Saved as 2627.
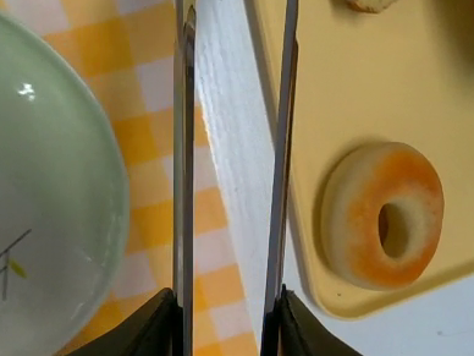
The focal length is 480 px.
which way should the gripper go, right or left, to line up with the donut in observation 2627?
right
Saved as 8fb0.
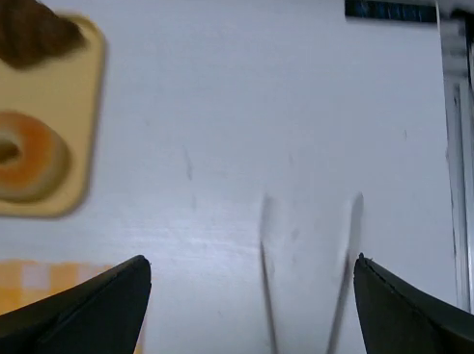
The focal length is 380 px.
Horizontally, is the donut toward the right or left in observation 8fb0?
left
